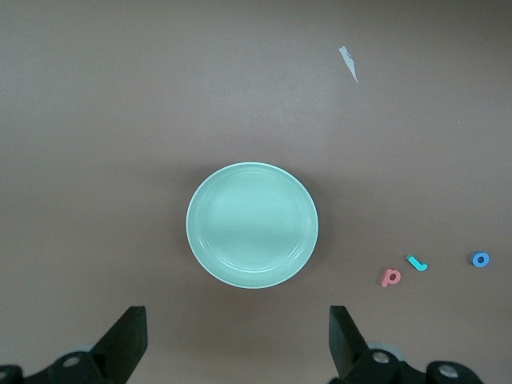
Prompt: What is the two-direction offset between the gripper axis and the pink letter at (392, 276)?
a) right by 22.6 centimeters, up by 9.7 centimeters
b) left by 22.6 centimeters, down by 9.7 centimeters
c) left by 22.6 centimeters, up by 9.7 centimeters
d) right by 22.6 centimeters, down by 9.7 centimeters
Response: d

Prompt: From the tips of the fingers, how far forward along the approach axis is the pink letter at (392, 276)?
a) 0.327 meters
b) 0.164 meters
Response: a

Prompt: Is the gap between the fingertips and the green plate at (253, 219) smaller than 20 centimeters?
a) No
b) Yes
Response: a

